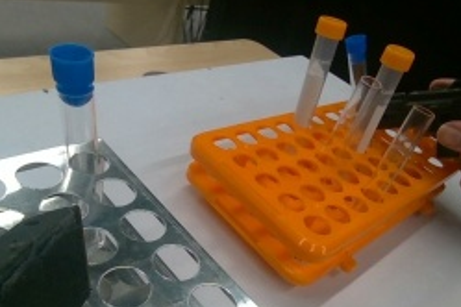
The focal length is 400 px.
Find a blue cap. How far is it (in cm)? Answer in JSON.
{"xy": [71, 58], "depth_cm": 15.7}
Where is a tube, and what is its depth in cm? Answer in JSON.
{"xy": [330, 26], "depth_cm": 28.9}
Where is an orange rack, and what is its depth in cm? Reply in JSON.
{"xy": [299, 191], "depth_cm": 26.7}
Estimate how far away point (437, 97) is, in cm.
32.4
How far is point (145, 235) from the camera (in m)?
0.167
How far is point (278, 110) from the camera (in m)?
0.458
